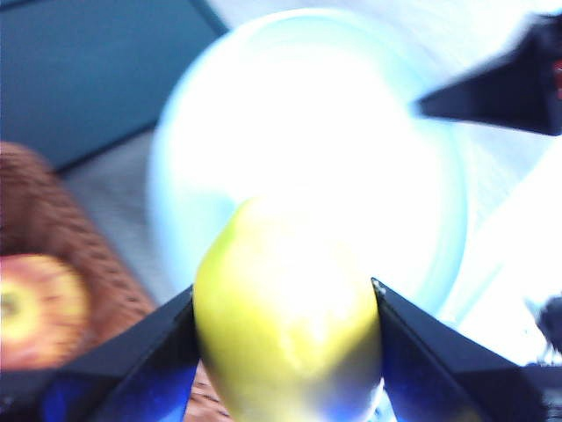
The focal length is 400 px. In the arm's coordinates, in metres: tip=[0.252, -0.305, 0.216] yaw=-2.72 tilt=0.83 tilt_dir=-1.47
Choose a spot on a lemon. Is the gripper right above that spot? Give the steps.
Lemon: at (285, 316)
Where the gripper would land: (287, 292)
Gap right in the image ≈ -0.013 m
Gap up in the image ≈ -0.015 m
Image right, in the arm's axes = (cos(yaw), sin(yaw)) = (cos(-2.72), sin(-2.72)) = (-0.912, -0.409)
Image up, in the arm's axes = (-sin(yaw), cos(yaw)) = (0.409, -0.912)
Move = gap right × image right + gap up × image up = -0.013 × (-0.912, -0.409) + (-0.015) × (0.409, -0.912) = (0.006, 0.019) m
New position = tip + move = (0.252, -0.305) + (0.006, 0.019) = (0.258, -0.286) m
Distance to move = √(0.006² + 0.019²) = 0.01992 m
Lined up (within 0.02 m)? 0.01992 < 0.02, so yes
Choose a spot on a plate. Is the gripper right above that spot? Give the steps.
Plate: at (308, 141)
Where the gripper would land: (287, 292)
Gap right in the image ≈ 0.032 m
Gap up in the image ≈ 0.101 m
Image right, in the arm's axes = (cos(yaw), sin(yaw)) = (cos(-2.72), sin(-2.72)) = (-0.912, -0.409)
Image up, in the arm's axes = (-sin(yaw), cos(yaw)) = (0.409, -0.912)
Move = gap right × image right + gap up × image up = 0.032 × (-0.912, -0.409) + 0.101 × (0.409, -0.912) = (0.012, -0.105) m
New position = tip + move = (0.252, -0.305) + (0.012, -0.105) = (0.264, -0.410) m
Distance to move = √(0.012² + (-0.105)²) = 0.106 m
Lined up (within 0.02 m)? 0.106 ≥ 0.02, so no
